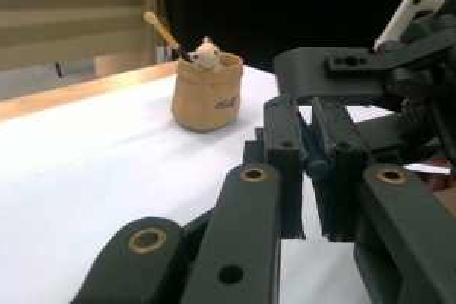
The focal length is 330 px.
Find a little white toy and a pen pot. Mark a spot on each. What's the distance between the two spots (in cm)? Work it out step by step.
Little white toy: pixel (205, 57), depth ~ 34.2 cm
Pen pot: pixel (205, 108), depth ~ 37.0 cm
Offset across the image ~ 5.3 cm
Depth offset = 37.0 - 34.2 = 2.8 cm
Distance = sqrt(offset across the image**2 + depth offset**2) = sqrt(5.3**2 + 2.8**2) = 6.0 cm
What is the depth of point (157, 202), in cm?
27.1
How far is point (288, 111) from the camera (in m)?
0.101
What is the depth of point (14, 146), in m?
0.313
